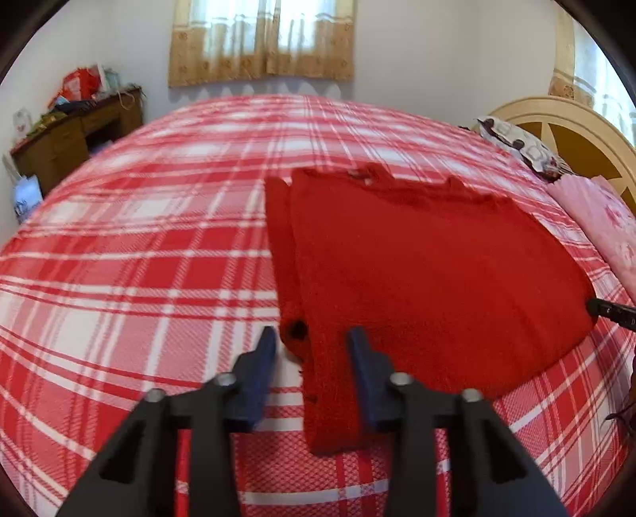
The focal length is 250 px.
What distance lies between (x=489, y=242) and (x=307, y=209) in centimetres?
18.9

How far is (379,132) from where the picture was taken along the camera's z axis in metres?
0.51

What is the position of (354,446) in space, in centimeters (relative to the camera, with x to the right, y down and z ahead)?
(2.1, 8.5, 9.4)

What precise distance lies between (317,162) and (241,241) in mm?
180

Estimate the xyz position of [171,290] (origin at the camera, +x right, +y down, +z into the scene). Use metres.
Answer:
(-0.100, 0.013, 0.154)

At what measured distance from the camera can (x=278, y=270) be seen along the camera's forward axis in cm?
15.8

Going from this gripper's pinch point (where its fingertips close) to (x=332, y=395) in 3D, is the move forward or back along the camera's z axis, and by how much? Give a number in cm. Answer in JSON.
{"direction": "back", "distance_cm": 3.5}

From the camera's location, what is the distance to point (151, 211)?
21.7 cm

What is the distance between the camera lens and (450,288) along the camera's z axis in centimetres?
14.5

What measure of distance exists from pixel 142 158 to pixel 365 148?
0.40 metres

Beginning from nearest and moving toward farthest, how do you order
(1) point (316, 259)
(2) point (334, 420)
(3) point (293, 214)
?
1. (2) point (334, 420)
2. (1) point (316, 259)
3. (3) point (293, 214)

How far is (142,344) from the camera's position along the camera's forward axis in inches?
4.80

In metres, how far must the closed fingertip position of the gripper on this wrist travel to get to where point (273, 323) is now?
0.03

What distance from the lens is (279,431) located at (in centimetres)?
10.1

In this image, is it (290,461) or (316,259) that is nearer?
(290,461)

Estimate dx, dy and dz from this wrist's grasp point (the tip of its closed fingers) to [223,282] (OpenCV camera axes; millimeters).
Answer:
(-61, -27, 33)

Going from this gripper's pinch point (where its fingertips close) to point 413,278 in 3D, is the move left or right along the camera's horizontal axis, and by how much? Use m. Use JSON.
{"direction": "right", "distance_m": 0.066}

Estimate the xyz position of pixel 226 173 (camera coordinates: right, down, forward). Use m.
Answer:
(-0.107, -0.125, 0.279)

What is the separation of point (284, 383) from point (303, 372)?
1.2 centimetres

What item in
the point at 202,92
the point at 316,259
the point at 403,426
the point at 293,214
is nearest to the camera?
the point at 403,426

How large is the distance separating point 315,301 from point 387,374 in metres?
0.06

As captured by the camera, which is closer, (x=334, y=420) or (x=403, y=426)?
(x=403, y=426)

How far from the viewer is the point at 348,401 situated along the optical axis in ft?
0.31

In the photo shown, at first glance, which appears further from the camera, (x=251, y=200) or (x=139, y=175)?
(x=139, y=175)

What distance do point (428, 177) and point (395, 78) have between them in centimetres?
188.0

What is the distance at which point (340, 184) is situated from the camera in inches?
8.88

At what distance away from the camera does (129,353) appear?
11.6 centimetres
